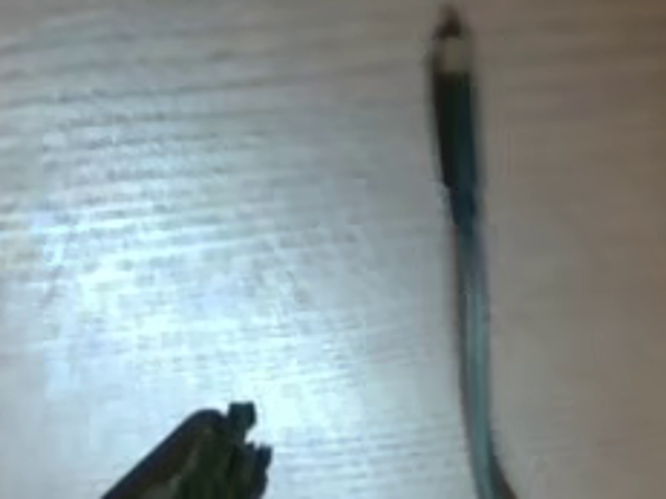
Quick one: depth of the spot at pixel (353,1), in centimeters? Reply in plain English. The depth of the spot at pixel (353,1) is 18 centimeters.
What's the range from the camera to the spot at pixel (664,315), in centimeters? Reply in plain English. The camera is separated from the spot at pixel (664,315) by 22 centimeters.
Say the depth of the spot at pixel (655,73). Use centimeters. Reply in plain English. From the viewpoint of this photo, the spot at pixel (655,73) is 19 centimeters away.
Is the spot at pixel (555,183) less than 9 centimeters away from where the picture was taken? No
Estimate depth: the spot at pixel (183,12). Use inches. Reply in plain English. The spot at pixel (183,12) sits 7 inches from the camera.
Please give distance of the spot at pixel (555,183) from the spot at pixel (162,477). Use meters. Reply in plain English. Measured in 3D, the distance from the spot at pixel (555,183) to the spot at pixel (162,477) is 0.13 meters.
